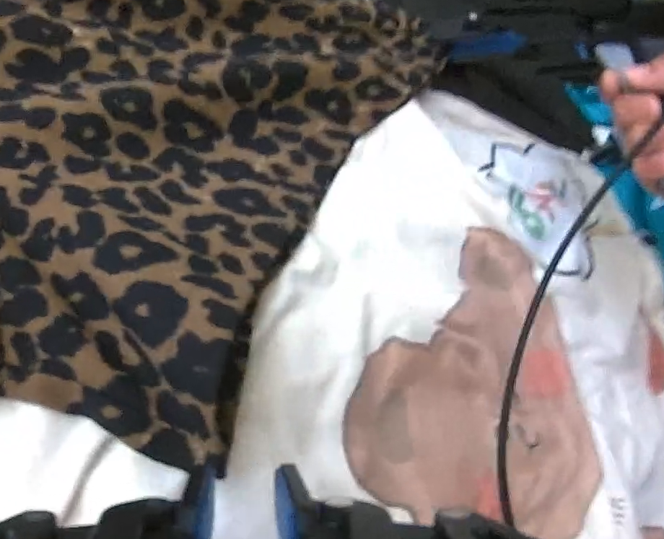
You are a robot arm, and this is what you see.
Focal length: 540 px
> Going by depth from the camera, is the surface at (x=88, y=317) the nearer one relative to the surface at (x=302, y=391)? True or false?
True.
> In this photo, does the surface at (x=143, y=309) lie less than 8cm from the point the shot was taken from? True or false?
False.
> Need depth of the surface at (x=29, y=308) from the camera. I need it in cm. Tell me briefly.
16.0cm, roughly.
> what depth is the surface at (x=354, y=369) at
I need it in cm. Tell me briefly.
Somewhere near 22.0cm.
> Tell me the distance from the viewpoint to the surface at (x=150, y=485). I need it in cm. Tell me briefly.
15.8cm, roughly.
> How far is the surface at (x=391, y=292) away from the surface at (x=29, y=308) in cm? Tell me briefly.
Looks like 15.7cm.
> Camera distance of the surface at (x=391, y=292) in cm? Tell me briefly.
Roughly 24.9cm.
